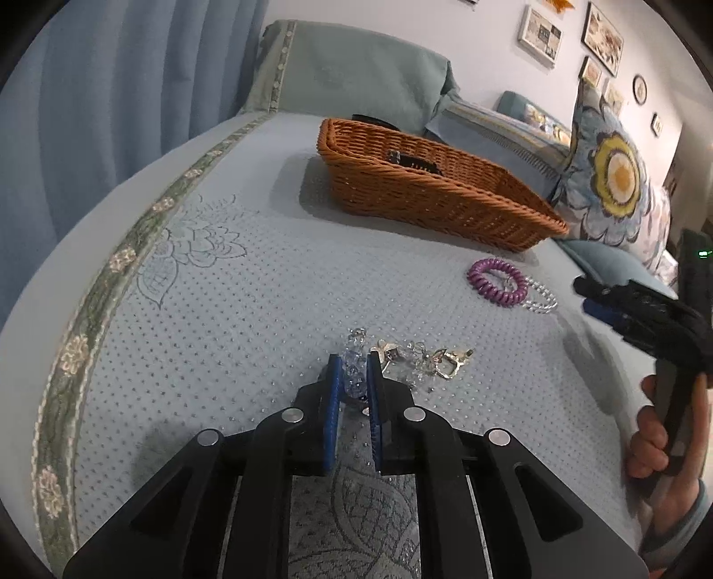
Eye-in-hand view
Is pixel column 491, row 320 in excess of 0.1m from the lens?
=> Yes.
Roughly how far is pixel column 222, row 147 from pixel column 579, row 268 in the actual scene in metres? Round it.
=> Around 0.67m.
closer one? pixel column 348, row 475 / pixel column 222, row 147
=> Pixel column 348, row 475.
Out of pixel column 317, row 172 and pixel column 579, row 268, which one is the farther away?
=> Pixel column 579, row 268.
How much distance separates the camera from pixel column 165, row 338 in metres? Round it.
=> Around 0.12m.
What's the straight distance from pixel column 491, row 320 over to pixel column 317, row 172 in metres? Round it.
=> Around 0.26m.
From where this photo was taken, how far away is pixel column 363, row 79 in metres? Round it.
=> Around 0.84m.
Please estimate how far pixel column 348, row 475 lies from pixel column 165, row 338. Answer in metres. Round it.
=> Around 0.11m.
